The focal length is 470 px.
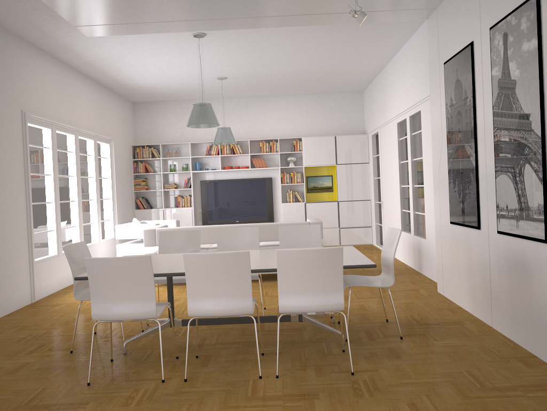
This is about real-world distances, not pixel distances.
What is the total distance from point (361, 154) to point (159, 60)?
198 inches

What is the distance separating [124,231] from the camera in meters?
8.32

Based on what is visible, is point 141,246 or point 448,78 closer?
point 448,78

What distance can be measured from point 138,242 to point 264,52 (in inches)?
157

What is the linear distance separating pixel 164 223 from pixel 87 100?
263cm

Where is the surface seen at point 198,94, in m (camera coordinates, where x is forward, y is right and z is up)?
(10.50, -1.65, 2.23)

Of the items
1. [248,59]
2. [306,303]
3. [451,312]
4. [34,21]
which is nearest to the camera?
[306,303]

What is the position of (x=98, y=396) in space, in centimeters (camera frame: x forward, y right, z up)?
(322, -119, -136)

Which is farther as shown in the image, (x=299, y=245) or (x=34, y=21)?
(x=34, y=21)

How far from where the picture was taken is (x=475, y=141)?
4491 mm

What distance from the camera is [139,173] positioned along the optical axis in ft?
35.2

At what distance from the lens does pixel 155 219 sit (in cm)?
1072

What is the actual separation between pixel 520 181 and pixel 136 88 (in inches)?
308

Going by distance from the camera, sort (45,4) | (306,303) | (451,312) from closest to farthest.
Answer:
(306,303), (451,312), (45,4)

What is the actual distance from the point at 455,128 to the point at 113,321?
3.78m

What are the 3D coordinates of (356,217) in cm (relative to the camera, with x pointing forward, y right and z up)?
(1066, 186, -49)

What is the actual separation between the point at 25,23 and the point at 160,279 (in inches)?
141

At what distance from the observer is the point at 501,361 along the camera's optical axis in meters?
3.52

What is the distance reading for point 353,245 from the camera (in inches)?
417

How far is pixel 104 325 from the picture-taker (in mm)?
4974

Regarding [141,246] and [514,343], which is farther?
[141,246]

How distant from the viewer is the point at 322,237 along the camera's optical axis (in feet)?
22.5

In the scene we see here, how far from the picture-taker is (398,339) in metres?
4.11
